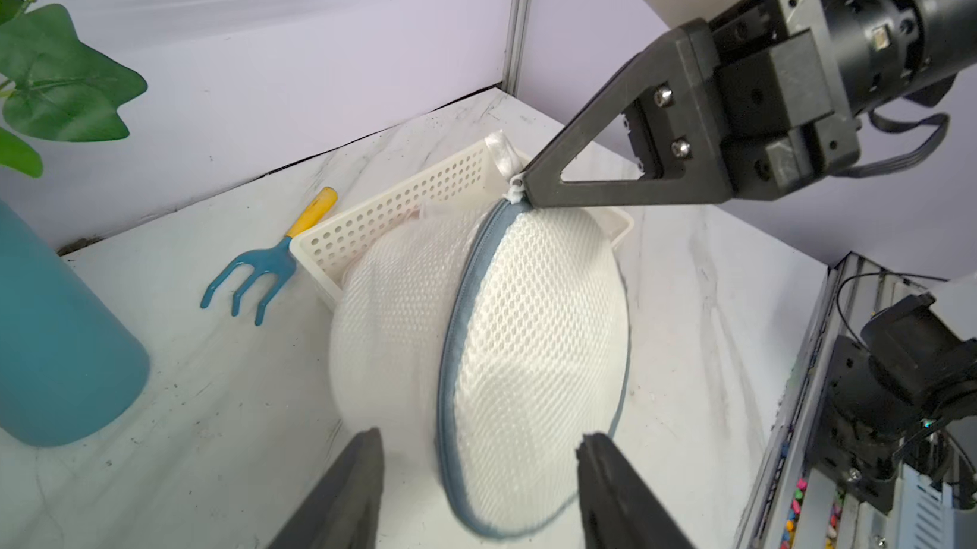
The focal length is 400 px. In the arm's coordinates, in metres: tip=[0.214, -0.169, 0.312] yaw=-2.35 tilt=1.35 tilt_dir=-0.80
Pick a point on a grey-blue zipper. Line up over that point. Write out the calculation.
Grey-blue zipper: at (460, 321)
Where the gripper would land: below the picture
Offset right in the picture ≈ -0.008 m
Offset up in the picture ≈ 0.059 m
Picture right, in the arm's axes = (cos(yaw), sin(yaw)) = (cos(-2.35), sin(-2.35)) = (-0.703, -0.711)
Picture up, in the arm's axes = (-sin(yaw), cos(yaw)) = (0.711, -0.703)
Move = offset right * picture right + offset up * picture up = -0.008 * (-0.703, -0.711) + 0.059 * (0.711, -0.703) = (0.048, -0.036) m
New position = tip + move = (0.214, -0.169) + (0.048, -0.036) = (0.262, -0.205) m
Length of the move = sqrt(0.048^2 + (-0.036)^2) = 0.060 m
Already lined up (within 0.02 m)? 0.060 >= 0.02, so no
